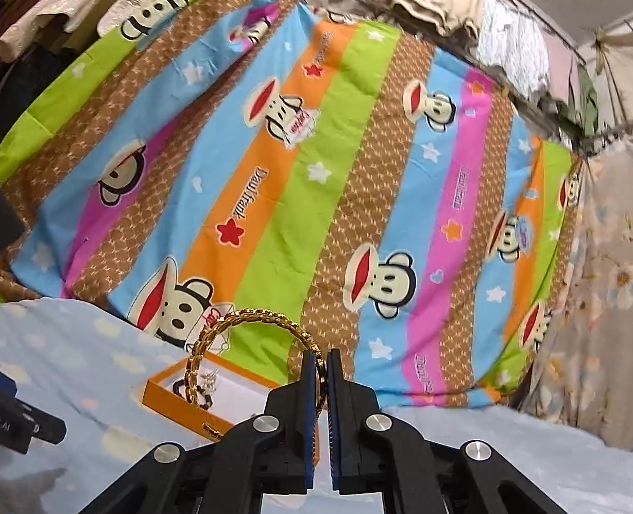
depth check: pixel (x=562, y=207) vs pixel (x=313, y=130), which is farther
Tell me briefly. I think pixel (x=562, y=207).
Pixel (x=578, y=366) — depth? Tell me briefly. 81.0 centimeters.
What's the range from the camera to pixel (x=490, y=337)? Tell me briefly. Around 83.3 centimeters.
